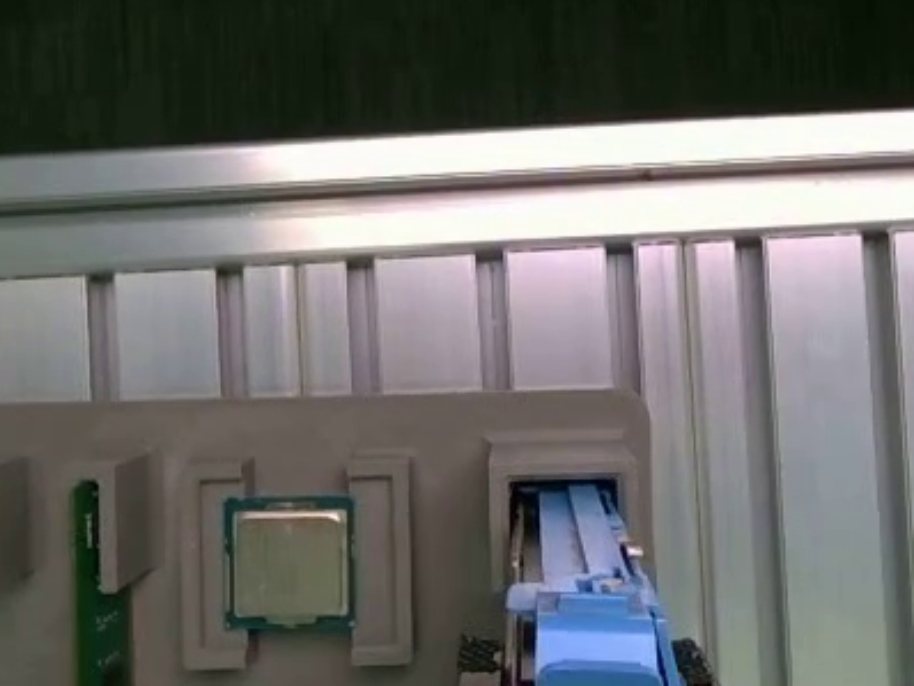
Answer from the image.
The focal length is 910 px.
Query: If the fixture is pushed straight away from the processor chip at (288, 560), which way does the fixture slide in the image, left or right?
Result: left
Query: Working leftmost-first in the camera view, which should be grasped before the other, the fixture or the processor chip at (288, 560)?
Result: the fixture
